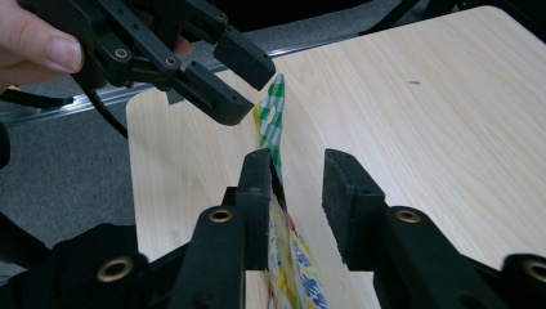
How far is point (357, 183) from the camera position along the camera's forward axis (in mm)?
81

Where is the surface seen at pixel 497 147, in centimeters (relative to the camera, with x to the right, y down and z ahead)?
(26.4, -0.8, 32.5)

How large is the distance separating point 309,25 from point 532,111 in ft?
3.884

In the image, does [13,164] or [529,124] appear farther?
[13,164]

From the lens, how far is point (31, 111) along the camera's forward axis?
1.180 metres

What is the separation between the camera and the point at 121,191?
992 millimetres

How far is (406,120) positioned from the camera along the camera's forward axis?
347mm

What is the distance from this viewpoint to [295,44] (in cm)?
130.7

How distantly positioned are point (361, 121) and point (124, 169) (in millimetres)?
954

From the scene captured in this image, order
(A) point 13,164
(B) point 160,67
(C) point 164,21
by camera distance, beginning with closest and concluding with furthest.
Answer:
(B) point 160,67 → (C) point 164,21 → (A) point 13,164

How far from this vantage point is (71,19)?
13.1 cm

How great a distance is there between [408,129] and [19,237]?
0.563 m

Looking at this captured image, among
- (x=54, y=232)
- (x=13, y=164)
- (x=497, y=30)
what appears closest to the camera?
(x=497, y=30)

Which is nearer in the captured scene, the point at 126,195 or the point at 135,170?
the point at 135,170

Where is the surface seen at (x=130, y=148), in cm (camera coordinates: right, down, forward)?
(-17.3, -0.7, 34.0)

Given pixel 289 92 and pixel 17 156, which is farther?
pixel 17 156

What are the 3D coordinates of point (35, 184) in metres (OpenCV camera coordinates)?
(-0.869, 0.112, 1.017)

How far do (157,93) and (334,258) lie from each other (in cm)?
30.6

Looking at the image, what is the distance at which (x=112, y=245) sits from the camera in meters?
0.363

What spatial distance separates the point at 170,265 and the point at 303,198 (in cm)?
24.5

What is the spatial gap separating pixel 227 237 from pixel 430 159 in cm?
32.2

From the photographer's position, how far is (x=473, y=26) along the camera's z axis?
42.9 centimetres

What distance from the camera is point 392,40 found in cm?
41.9
